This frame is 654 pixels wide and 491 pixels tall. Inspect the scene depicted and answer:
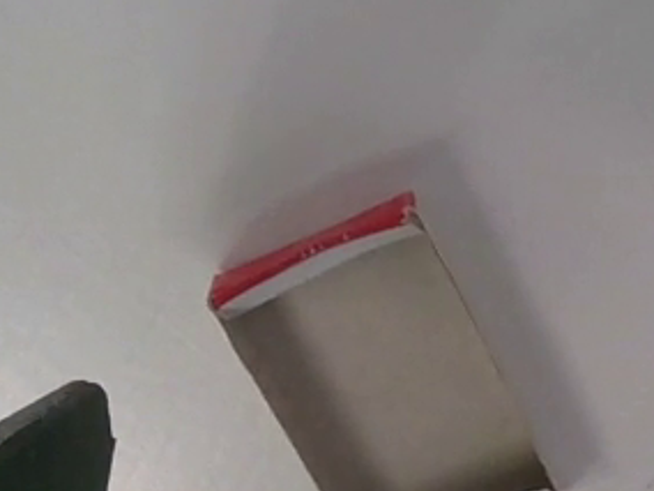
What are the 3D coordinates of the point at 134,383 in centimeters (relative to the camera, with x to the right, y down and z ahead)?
(-3.4, 2.5, 18.2)

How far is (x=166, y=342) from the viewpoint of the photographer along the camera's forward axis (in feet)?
0.584

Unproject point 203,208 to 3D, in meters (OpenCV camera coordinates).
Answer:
(-0.020, -0.006, 0.169)

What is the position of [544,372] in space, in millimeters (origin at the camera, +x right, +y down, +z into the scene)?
(39, 23, 175)

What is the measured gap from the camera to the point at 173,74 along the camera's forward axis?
162 millimetres

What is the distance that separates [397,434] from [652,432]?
0.047 m

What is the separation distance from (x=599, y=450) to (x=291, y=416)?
5.8 centimetres

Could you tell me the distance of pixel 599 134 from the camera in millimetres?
160

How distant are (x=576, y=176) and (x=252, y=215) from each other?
0.055 m

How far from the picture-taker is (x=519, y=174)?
0.535 feet

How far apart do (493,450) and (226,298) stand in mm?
57

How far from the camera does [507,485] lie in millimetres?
181

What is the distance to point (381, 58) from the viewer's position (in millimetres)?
158

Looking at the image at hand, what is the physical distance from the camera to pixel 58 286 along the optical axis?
0.577 ft

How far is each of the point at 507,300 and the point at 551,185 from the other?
2.2 centimetres

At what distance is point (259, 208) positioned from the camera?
0.169 m

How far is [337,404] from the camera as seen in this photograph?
0.587ft
